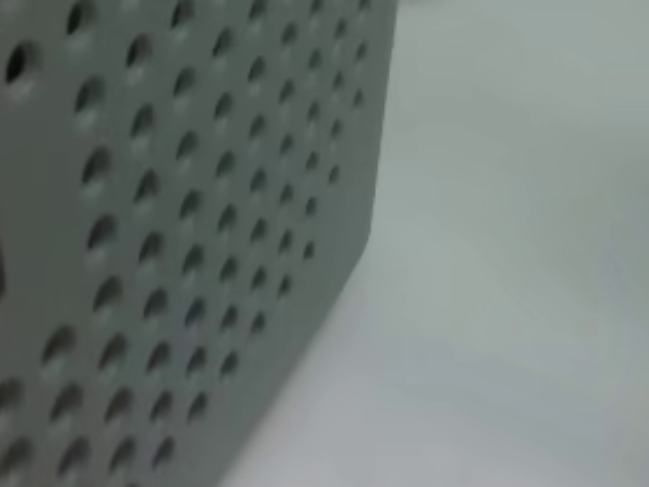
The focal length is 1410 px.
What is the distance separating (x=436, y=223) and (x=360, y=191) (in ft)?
0.155

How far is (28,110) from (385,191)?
181mm

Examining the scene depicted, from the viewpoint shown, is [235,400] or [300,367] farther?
[300,367]

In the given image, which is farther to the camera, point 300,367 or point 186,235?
point 300,367

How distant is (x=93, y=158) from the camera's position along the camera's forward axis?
168mm

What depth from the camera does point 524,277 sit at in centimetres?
30.4

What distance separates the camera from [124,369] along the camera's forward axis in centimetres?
19.2

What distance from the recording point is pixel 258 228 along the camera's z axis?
22.6cm

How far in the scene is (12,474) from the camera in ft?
0.573

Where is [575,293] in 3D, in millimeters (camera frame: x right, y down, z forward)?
(54, 11, 301)

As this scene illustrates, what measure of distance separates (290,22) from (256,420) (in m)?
0.080

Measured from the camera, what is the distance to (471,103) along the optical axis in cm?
35.3

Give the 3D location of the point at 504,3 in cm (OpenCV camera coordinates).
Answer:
(5.0, -6.8, 39.2)

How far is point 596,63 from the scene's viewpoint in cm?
36.9

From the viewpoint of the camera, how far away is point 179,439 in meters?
0.218

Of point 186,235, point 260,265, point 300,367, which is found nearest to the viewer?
point 186,235

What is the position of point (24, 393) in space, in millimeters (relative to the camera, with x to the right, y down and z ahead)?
(-35, 17, 170)

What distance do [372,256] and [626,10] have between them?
5.13 inches

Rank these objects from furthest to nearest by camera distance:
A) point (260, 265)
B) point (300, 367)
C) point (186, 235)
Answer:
point (300, 367) > point (260, 265) > point (186, 235)

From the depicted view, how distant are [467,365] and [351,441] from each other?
0.031 meters

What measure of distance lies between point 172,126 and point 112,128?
0.050ft

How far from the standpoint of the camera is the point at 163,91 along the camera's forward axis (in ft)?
0.580
